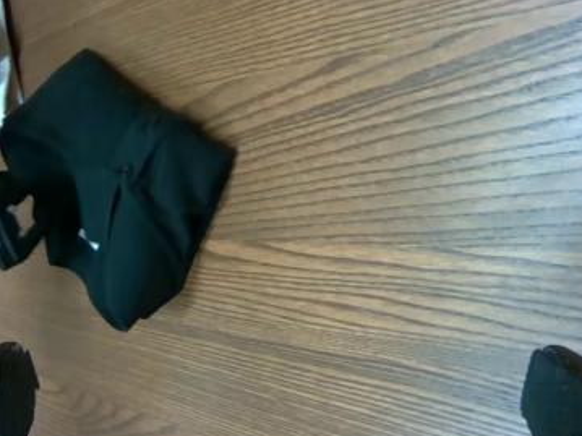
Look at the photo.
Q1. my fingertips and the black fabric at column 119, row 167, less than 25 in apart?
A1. Yes

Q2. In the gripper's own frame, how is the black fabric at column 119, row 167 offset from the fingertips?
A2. 4.9 in to the left, then 3.4 in down, then 11.7 in forward

